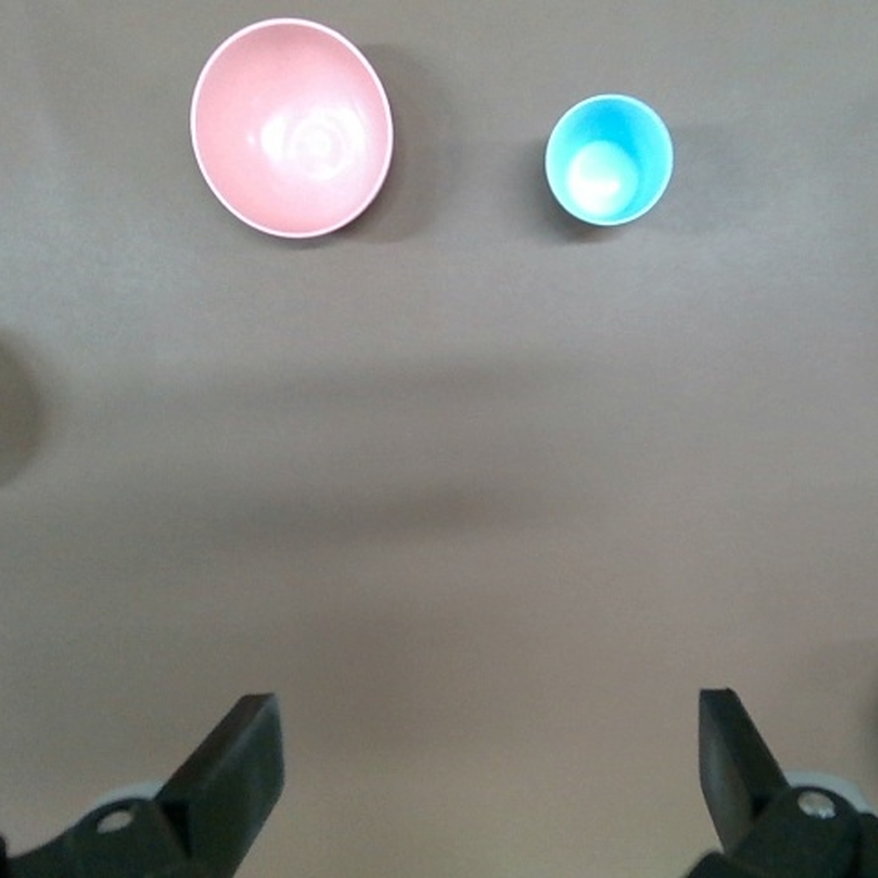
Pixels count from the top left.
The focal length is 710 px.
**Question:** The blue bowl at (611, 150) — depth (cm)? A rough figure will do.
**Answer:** 50 centimeters

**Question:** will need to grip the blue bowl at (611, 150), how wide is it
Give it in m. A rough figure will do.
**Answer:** 0.08 meters

